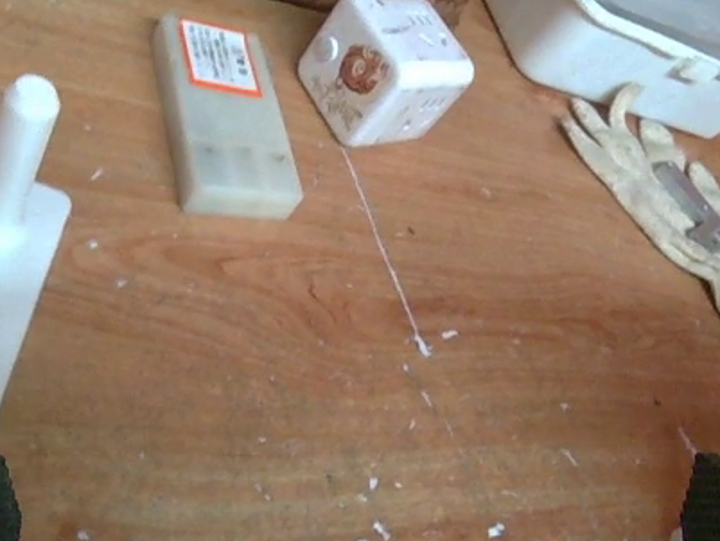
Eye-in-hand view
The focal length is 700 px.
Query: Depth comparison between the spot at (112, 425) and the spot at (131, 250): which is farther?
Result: The spot at (131, 250).
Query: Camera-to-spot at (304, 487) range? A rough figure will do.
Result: 24 cm.
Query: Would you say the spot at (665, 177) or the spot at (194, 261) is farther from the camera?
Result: The spot at (665, 177).
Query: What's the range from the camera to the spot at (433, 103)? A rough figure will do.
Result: 34 cm.
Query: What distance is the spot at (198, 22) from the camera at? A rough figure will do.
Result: 31 cm.
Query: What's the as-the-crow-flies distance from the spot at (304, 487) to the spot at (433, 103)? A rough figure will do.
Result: 20 cm.
